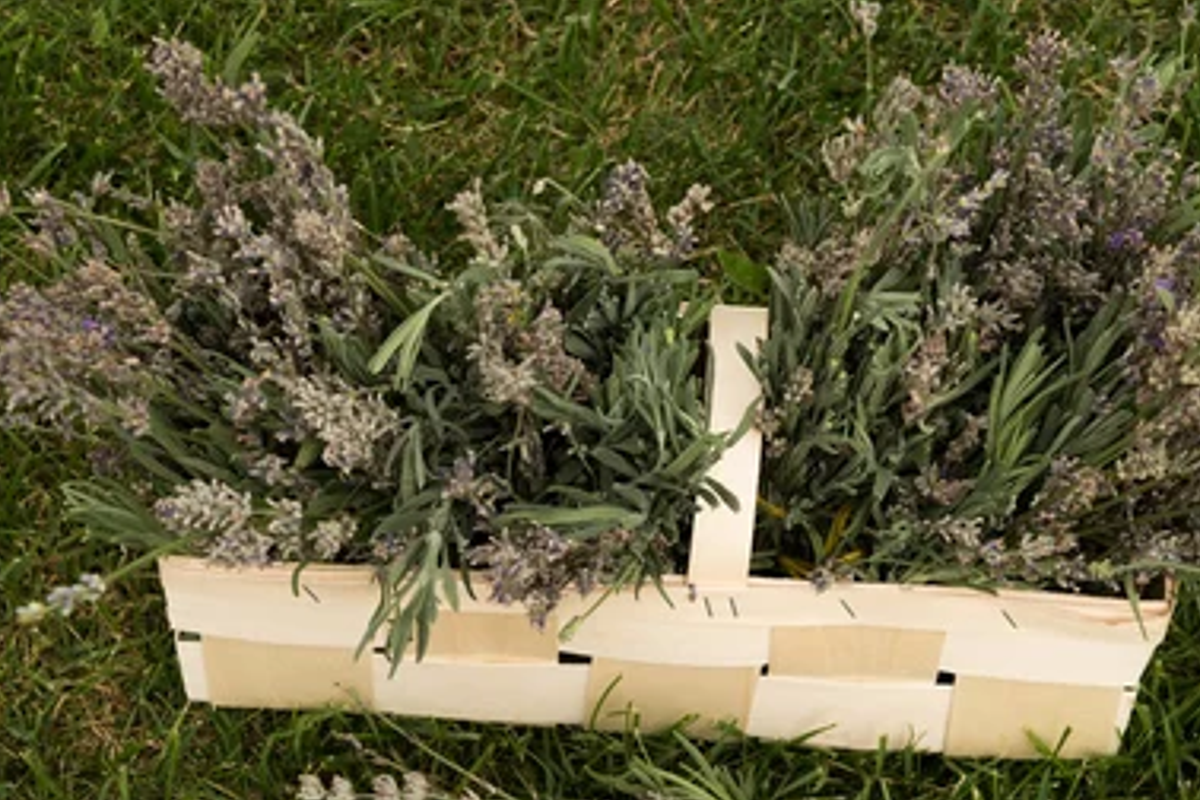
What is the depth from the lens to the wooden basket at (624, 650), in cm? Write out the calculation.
Edge pixels: (160, 561), (1163, 625)
Physical size across the view ≈ 37.7 cm
Size in the image = √((1163 - 160)² + (625 - 561)²) = 1005 px
Focal length ≈ 2510 px
Distance = focal length × physical size / size in the image = 2510 × 37.7 / 1005 = 94.2 cm
